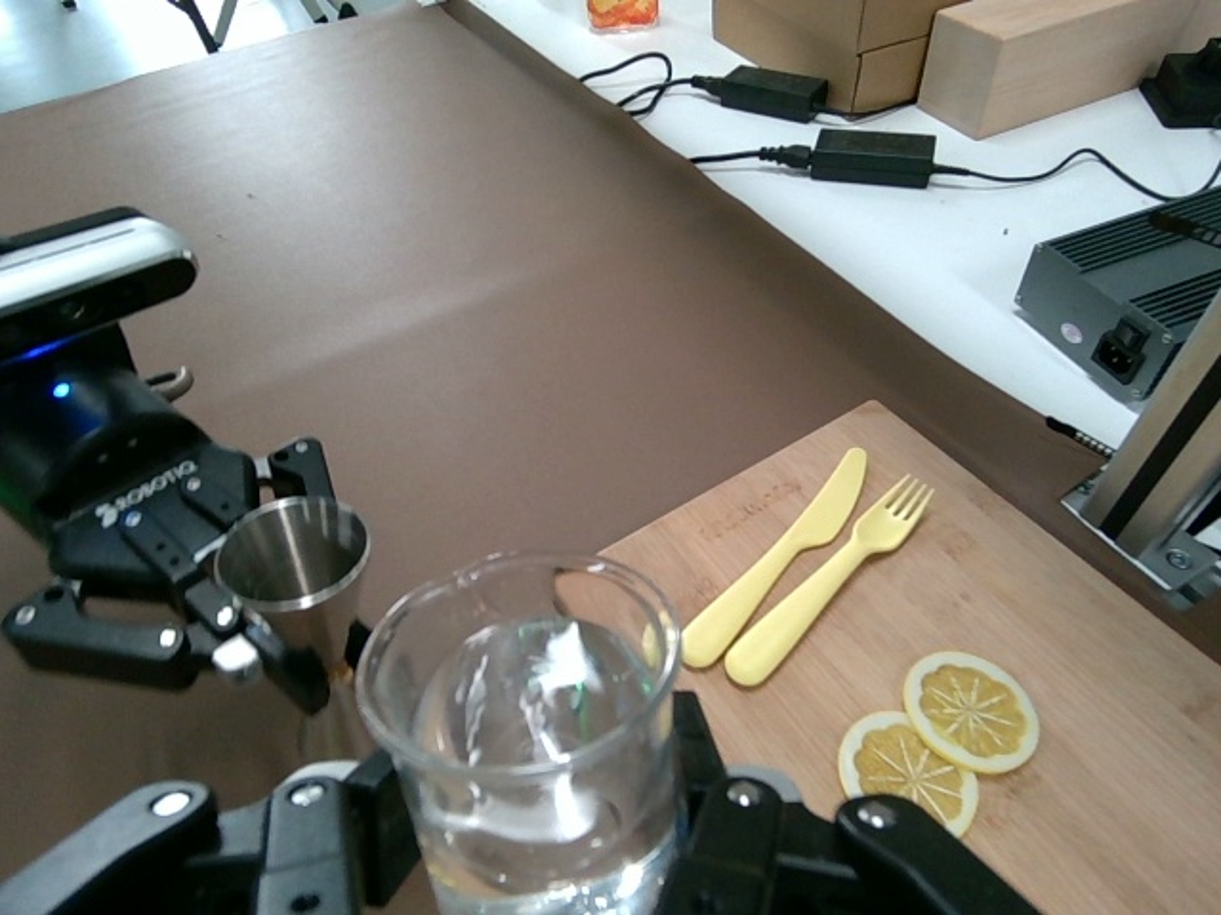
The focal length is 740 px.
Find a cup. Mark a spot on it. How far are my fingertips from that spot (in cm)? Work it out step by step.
Where the fingertips would meet: pixel (566, 729), depth ≈ 16.4 cm
Cup: pixel (516, 681), depth ≈ 14.5 cm
Forward = object depth - fingertip depth = 14.5 - 16.4 = -1.9 cm
Right of the fingertips ≈ -0.9 cm
Down from the fingertips ≈ -1.6 cm
Distance = √(forward² + right² + down²) = √((-1.9)² + (-0.9)² + (-1.6)²) = 2.6 cm
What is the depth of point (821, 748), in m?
0.337
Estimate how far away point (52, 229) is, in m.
0.274
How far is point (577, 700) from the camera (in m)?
0.141
